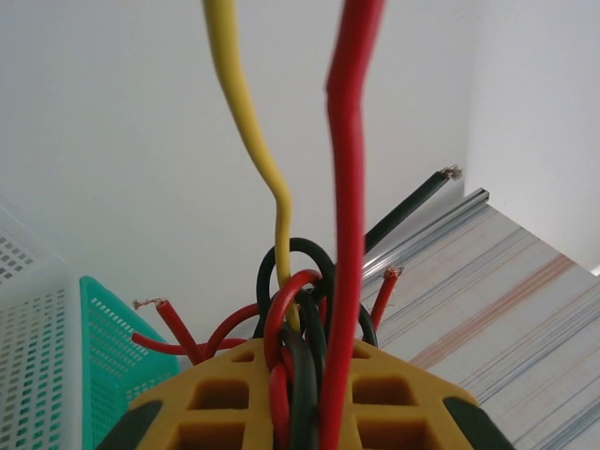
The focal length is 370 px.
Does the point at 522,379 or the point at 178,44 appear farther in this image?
the point at 522,379

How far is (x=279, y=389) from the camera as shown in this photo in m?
0.065

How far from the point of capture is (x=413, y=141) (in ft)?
2.658

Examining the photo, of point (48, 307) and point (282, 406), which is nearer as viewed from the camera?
point (282, 406)

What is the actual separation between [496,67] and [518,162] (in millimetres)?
347

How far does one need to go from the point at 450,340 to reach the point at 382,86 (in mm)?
538

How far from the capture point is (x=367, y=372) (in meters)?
0.072

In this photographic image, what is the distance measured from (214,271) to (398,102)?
1.700ft

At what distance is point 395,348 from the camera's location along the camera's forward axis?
0.790m

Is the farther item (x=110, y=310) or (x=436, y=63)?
(x=436, y=63)

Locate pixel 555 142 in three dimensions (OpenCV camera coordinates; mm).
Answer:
(741, -230, 1033)

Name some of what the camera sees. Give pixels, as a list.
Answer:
- cables [347,187]

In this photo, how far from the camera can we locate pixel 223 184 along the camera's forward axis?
677mm

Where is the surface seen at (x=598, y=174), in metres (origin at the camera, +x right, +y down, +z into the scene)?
(1.051, -0.166, 1.256)

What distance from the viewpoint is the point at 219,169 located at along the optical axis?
0.657m

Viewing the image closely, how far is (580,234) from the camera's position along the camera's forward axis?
58.40 inches

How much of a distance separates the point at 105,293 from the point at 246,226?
29.3cm

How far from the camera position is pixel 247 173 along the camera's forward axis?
689 mm
